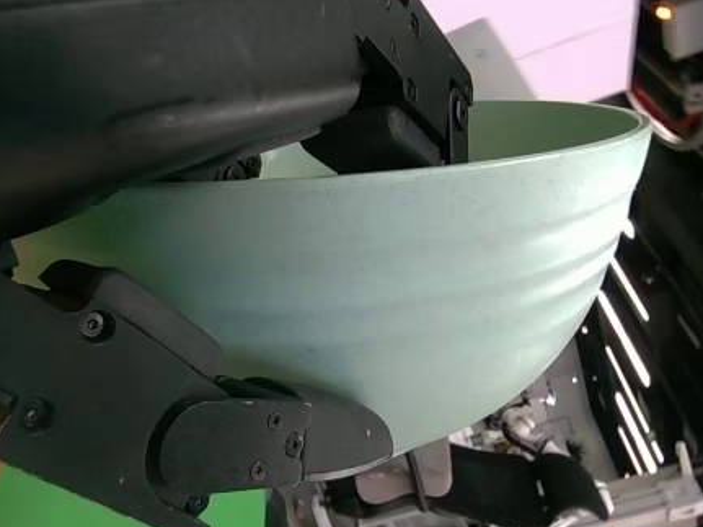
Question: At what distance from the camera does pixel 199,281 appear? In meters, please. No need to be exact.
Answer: 0.10

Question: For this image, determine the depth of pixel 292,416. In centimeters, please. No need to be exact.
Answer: 9

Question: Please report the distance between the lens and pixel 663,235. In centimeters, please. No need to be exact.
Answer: 543

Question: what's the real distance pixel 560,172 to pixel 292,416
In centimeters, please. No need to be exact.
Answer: 6

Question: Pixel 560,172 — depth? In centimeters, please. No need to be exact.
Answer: 10

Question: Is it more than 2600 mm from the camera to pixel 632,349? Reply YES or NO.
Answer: YES

